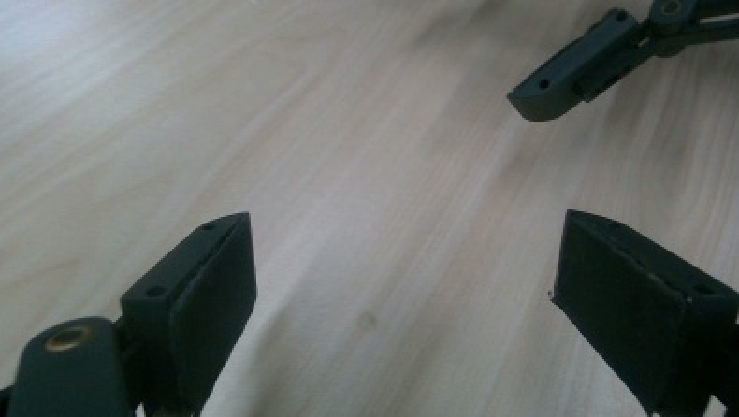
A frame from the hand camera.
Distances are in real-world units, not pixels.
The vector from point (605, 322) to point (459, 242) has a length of 7 centimeters.
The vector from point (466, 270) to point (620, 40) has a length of 9 centimeters.
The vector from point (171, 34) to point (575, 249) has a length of 18 centimeters.
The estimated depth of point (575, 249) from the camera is 9 centimeters.
